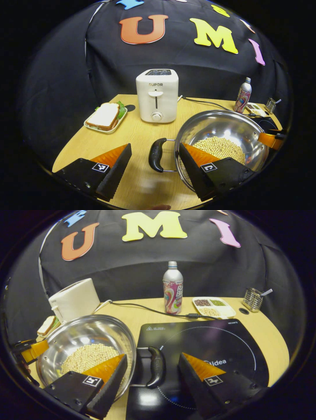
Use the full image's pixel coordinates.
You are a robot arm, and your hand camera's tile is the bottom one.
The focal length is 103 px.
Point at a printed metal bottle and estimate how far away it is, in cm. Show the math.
Pixel: (173, 287)
Edge pixels: (163, 287), (183, 287)
Apparent size = 183 - 163 = 20 px
True size ≈ 6.2 cm
Depth = focal length · true size / apparent size = 103 · 6.2 / 20 = 31.9 cm
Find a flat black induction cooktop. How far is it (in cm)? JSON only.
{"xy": [201, 339], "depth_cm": 18.1}
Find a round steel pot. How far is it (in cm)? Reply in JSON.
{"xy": [87, 339], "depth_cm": 23.2}
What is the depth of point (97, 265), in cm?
45.4
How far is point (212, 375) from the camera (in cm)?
7.4
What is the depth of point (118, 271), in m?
0.50
